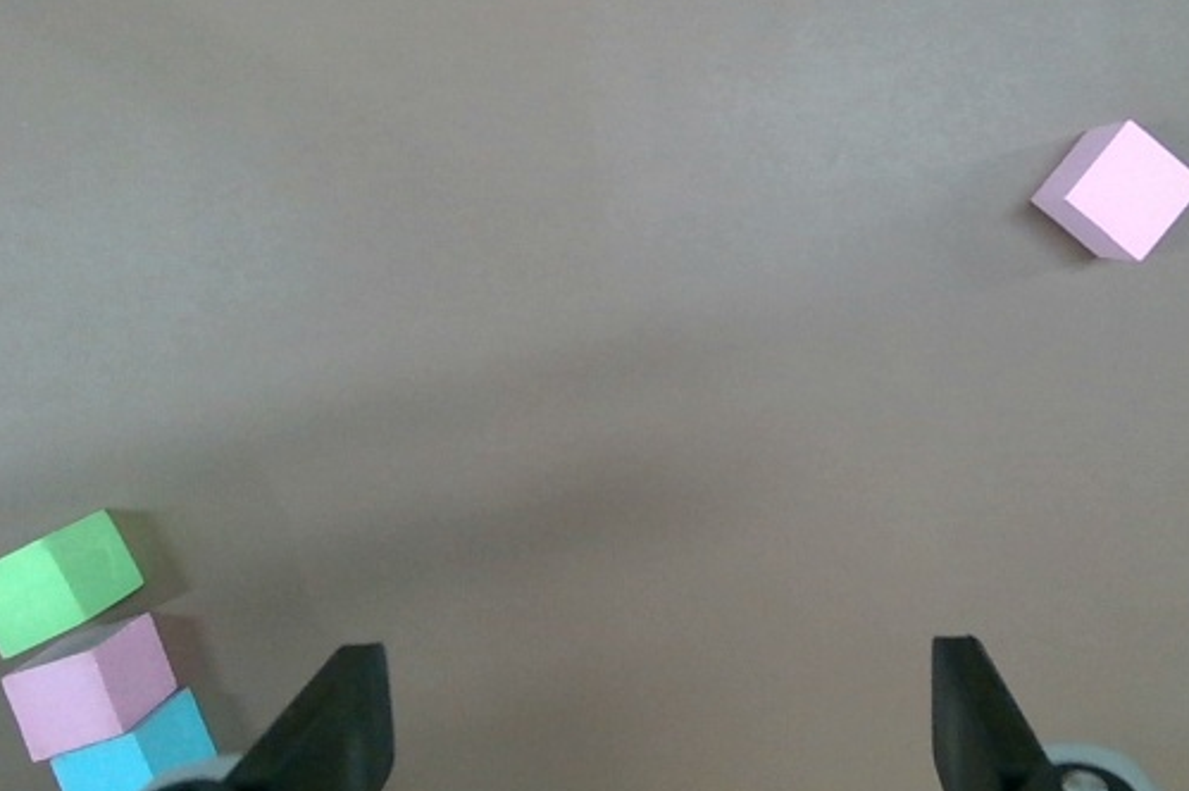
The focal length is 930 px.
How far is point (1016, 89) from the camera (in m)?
0.59
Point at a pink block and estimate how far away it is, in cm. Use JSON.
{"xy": [103, 680], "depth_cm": 58.1}
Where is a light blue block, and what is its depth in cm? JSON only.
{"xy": [103, 777], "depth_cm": 59.4}
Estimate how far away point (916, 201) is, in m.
0.60
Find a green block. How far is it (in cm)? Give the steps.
Location: (39, 592)
Endpoints: (34, 542), (77, 627)
Span in pixels = sqrt((77 - 34)**2 + (627 - 542)**2) = 95 px
Real span ~ 6.0 cm
Distance = focal length * real span / span in pixels = 930 * 6.0 / 95 = 58.7 cm
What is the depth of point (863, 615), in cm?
63.8
